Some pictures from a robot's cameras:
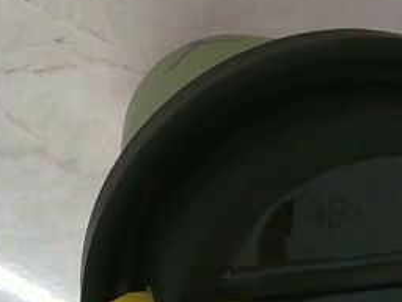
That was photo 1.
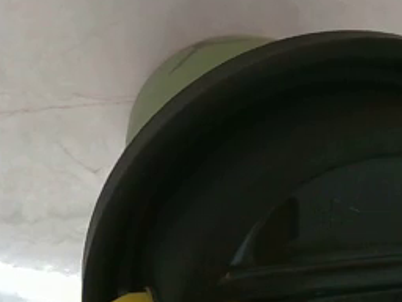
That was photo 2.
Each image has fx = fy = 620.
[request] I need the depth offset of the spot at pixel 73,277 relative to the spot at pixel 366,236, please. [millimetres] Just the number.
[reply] 127
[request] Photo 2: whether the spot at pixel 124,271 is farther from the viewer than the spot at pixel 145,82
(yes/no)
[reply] No
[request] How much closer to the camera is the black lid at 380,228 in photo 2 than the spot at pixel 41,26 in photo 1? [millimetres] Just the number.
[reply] 98
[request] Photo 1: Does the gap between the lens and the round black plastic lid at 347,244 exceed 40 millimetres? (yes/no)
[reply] Yes
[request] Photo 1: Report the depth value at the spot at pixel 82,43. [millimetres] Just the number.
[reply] 192
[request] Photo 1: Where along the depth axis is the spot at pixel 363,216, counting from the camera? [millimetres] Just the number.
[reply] 88
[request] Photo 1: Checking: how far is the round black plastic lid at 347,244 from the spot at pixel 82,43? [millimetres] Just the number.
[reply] 126
